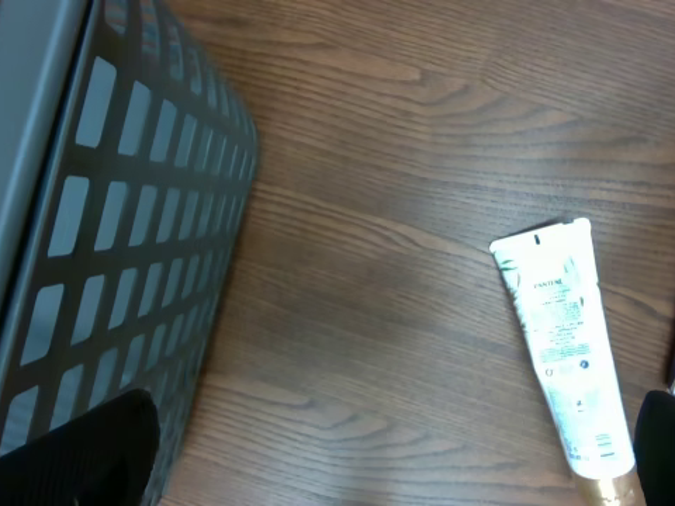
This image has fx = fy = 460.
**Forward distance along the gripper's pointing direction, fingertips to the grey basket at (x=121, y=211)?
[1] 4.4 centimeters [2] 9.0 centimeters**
[2] 9.0 centimeters

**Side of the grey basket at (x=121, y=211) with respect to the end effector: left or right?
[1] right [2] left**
[2] left

